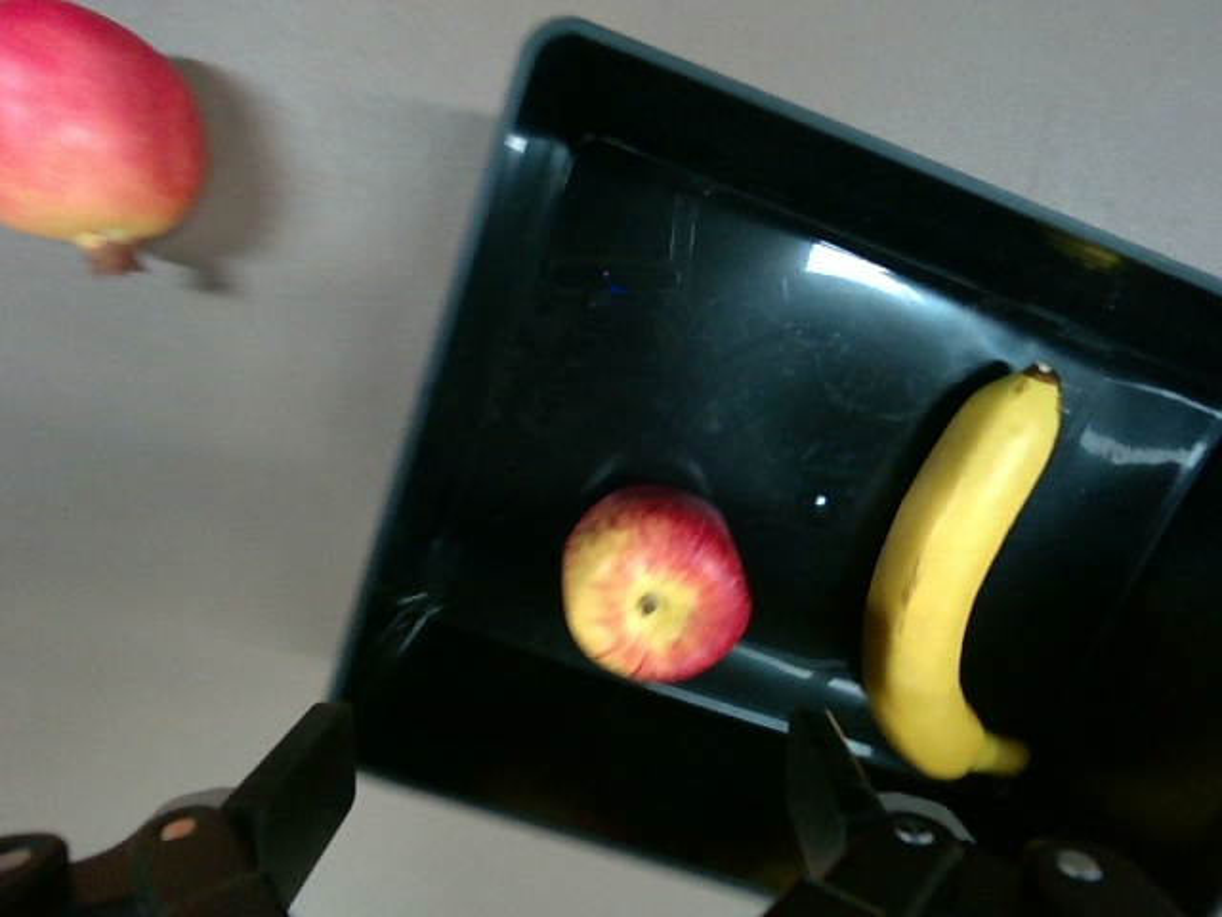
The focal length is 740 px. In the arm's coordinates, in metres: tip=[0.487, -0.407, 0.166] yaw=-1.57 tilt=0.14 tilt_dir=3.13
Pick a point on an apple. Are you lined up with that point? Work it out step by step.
Apple: pixel (655, 593)
Spot straight below the gripper: (588, 576)
Gap right in the picture ≈ 0.024 m
Gap up in the picture ≈ -0.005 m
Picture right, in the arm's axes = (cos(yaw), sin(yaw)) = (cos(-1.57), sin(-1.57)) = (0.001, -1.000)
Picture up, in the arm's axes = (-sin(yaw), cos(yaw)) = (1.000, 0.001)
Move = gap right × picture right + gap up × picture up = 0.024 × (0.001, -1.000) + (-0.005) × (1.000, 0.001) = (-0.005, -0.024) m
New position = tip + move = (0.487, -0.407) + (-0.005, -0.024) = (0.482, -0.431) m
Distance to move = √((-0.005)² + (-0.024)²) = 0.025 m
Lined up (within 0.02 m)? 0.025 ≥ 0.02, so no
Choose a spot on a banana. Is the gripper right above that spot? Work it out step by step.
Banana: pixel (974, 486)
Spot straight below the gripper: (588, 576)
Gap right in the picture ≈ 0.148 m
Gap up in the picture ≈ 0.024 m
Picture right, in the arm's axes = (cos(yaw), sin(yaw)) = (cos(-1.57), sin(-1.57)) = (0.001, -1.000)
Picture up, in the arm's axes = (-sin(yaw), cos(yaw)) = (1.000, 0.001)
Move = gap right × picture right + gap up × picture up = 0.148 × (0.001, -1.000) + 0.024 × (1.000, 0.001) = (0.024, -0.148) m
New position = tip + move = (0.487, -0.407) + (0.024, -0.148) = (0.511, -0.555) m
Distance to move = √(0.024² + (-0.148)²) = 0.150 m
Lined up (within 0.02 m)? 0.150 ≥ 0.02, so no
